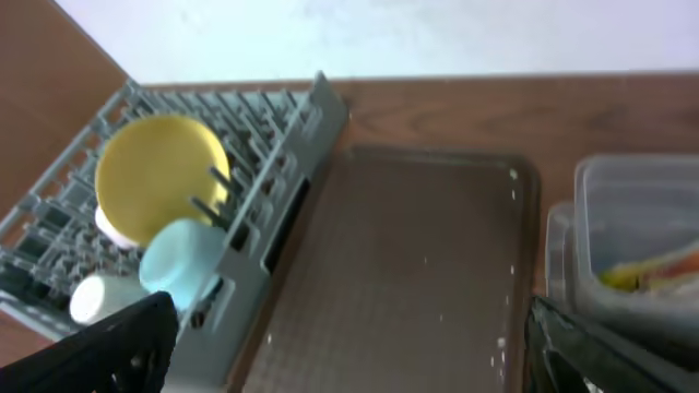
Query: Need the left-right offset of the light blue bowl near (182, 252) wrt the fingertips.
Options: right 19.7cm | left 19.7cm
Result: left 19.7cm
Query: how much do we shift the wrist sideways to center the fingers on the brown tray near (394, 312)
Options: right 5.3cm | left 5.3cm
Result: right 5.3cm
Query: how much further does the gripper need to advance to be level with the light blue bowl
Options: 28.2cm | 6.7cm | 57.8cm | 13.7cm
Result: 28.2cm
Query: Give the depth of the brown tray relative to the camera.
Options: 18.7cm | 40.1cm
Result: 40.1cm
